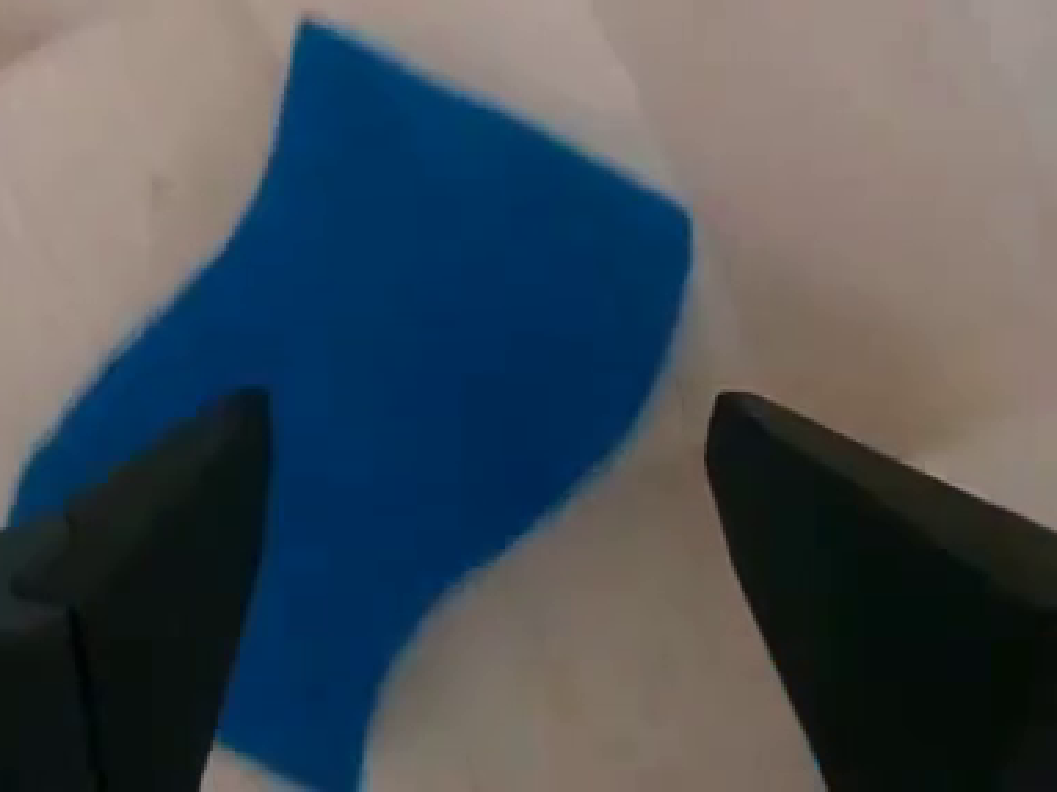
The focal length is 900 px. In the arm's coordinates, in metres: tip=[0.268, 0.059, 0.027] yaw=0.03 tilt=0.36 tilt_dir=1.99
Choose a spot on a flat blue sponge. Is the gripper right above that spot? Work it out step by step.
Flat blue sponge: at (418, 354)
Spot straight below the gripper: (510, 414)
Offset right in the picture ≈ -0.014 m
Offset up in the picture ≈ 0.009 m
Picture right, in the arm's axes = (cos(yaw), sin(yaw)) = (cos(0.03), sin(0.03)) = (1.000, 0.030)
Picture up, in the arm's axes = (-sin(yaw), cos(yaw)) = (-0.030, 1.000)
Move = offset right × picture right + offset up × picture up = -0.014 × (1.000, 0.030) + 0.009 × (-0.030, 1.000) = (-0.014, 0.009) m
New position = tip + move = (0.268, 0.059) + (-0.014, 0.009) = (0.254, 0.068) m
Length of the move = √((-0.014)² + 0.009²) = 0.017 m
Lined up (within 0.02 m)? 0.017 < 0.02, so yes
